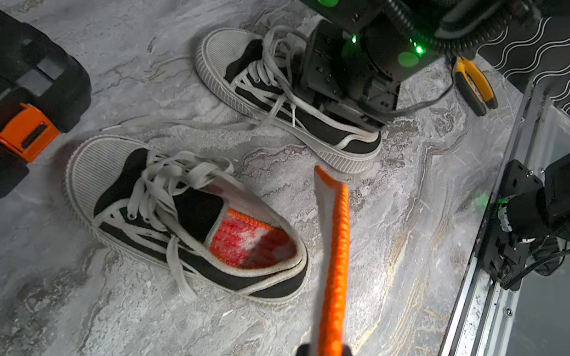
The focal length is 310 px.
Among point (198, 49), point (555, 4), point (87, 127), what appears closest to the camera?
point (555, 4)

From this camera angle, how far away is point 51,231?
0.314 m

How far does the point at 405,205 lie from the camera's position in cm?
40.5

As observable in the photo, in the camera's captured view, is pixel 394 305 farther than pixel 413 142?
No

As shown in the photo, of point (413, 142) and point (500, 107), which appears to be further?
point (500, 107)

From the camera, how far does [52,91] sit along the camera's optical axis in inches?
11.45

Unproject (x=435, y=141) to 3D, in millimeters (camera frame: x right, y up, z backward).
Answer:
(236, 54, -454)

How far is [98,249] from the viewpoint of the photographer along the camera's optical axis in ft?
1.037

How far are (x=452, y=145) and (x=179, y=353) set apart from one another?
1.460 ft

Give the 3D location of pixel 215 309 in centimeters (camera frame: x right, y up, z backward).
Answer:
(-6.7, -12.4, -31.8)

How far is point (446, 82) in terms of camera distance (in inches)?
19.68

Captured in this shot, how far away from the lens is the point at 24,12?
37.8cm

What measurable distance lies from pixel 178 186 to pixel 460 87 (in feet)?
1.544

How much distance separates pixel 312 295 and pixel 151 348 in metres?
0.159

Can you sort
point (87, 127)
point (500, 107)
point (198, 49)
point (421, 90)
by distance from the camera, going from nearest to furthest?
point (87, 127)
point (198, 49)
point (421, 90)
point (500, 107)

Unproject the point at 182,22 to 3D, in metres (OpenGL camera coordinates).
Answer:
(-0.124, 0.183, -0.418)

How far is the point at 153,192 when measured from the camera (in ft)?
0.877

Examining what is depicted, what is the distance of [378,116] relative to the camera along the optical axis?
313 mm

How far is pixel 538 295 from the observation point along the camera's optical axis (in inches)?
15.77

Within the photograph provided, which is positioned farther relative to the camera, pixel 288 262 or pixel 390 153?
pixel 390 153

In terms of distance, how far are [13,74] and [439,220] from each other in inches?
18.41

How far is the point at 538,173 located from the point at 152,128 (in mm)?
600

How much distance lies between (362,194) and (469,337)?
0.728 feet
